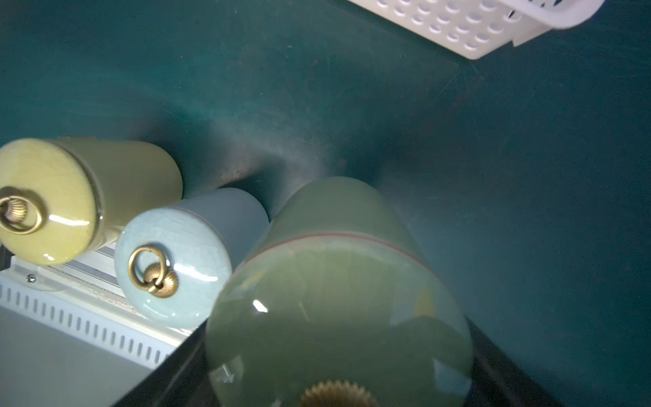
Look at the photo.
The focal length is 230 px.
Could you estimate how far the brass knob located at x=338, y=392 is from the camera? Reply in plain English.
Judging by eye, the brass knob located at x=338, y=392 is 6cm from the camera.

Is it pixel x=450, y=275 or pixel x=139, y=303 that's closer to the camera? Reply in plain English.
Looking at pixel x=450, y=275 and pixel x=139, y=303, what sits nearer the lens is pixel x=139, y=303.

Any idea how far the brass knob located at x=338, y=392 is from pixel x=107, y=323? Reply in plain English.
Measured point to point, the brass knob located at x=338, y=392 and pixel x=107, y=323 are 33cm apart.

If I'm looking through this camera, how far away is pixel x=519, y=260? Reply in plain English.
Judging by eye, pixel x=519, y=260 is 22cm from the camera.

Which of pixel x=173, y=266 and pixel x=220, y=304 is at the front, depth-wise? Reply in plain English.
Of pixel x=220, y=304 and pixel x=173, y=266, the one nearer the lens is pixel x=220, y=304.

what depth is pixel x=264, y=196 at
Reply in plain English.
Pixel x=264, y=196 is at a depth of 23cm.

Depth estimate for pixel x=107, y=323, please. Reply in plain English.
The distance between the lens and pixel x=107, y=323 is 26cm.

